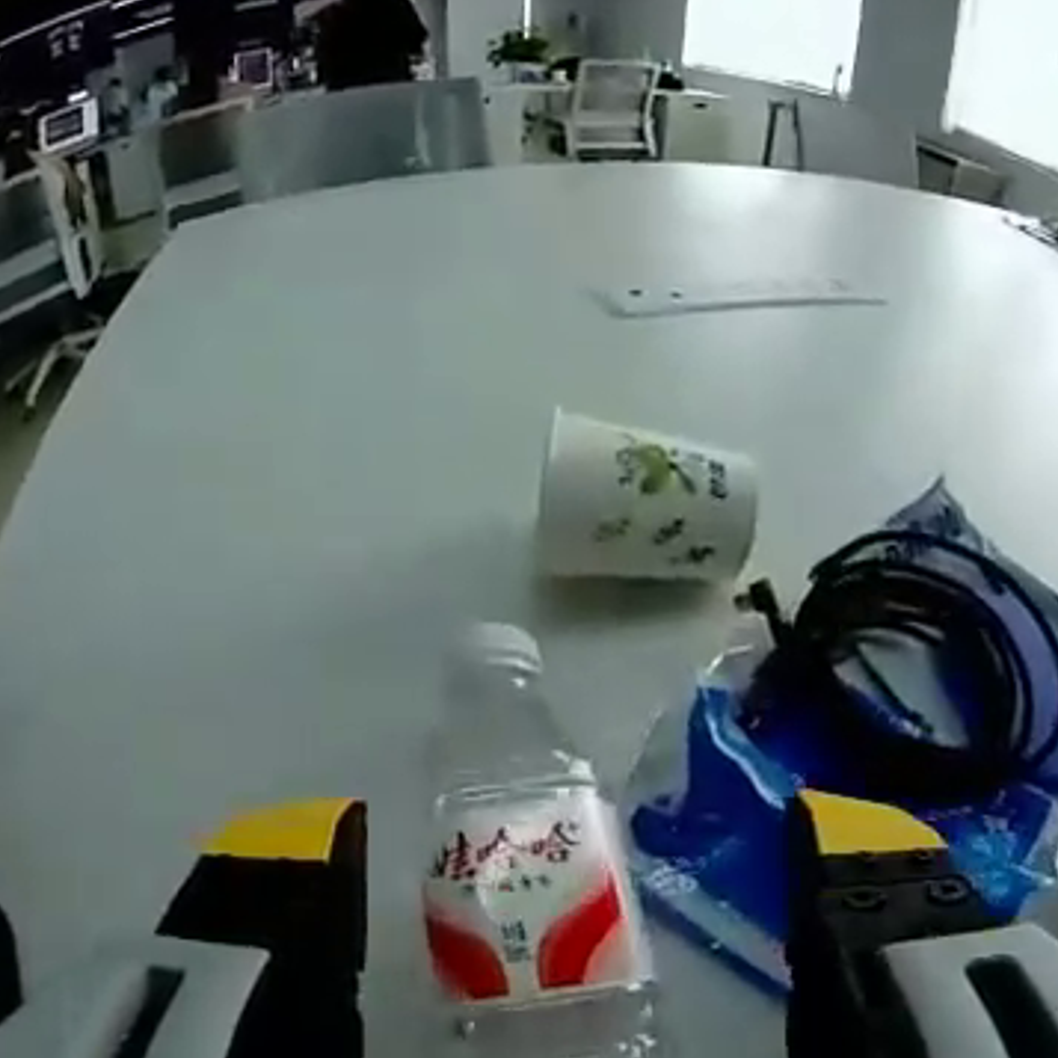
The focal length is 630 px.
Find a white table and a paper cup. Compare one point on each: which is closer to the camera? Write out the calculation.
White table: pixel (348, 419), depth ≈ 34.1 cm
Paper cup: pixel (644, 493), depth ≈ 22.3 cm
Comparison: 22.3 < 34.1
Closer: paper cup
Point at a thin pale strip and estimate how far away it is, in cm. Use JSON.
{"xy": [751, 294], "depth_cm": 50.3}
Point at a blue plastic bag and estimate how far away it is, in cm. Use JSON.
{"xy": [958, 822], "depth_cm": 16.6}
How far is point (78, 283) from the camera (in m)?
1.566
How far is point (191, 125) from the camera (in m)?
1.603
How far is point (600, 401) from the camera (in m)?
0.361
